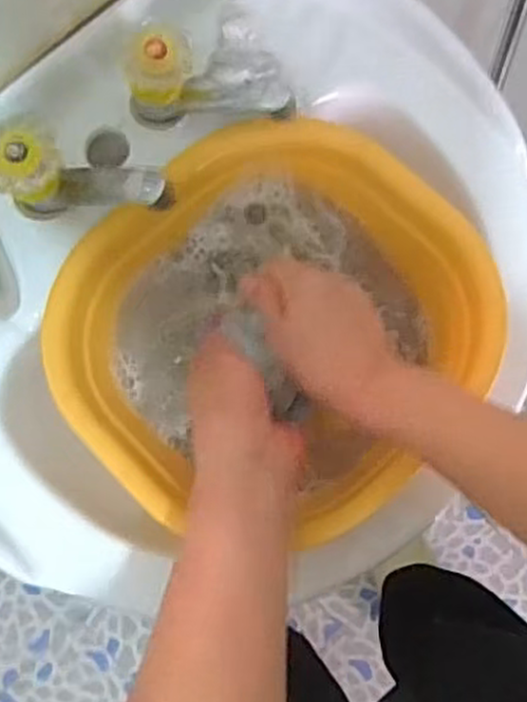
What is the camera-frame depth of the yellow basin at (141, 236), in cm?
52.0
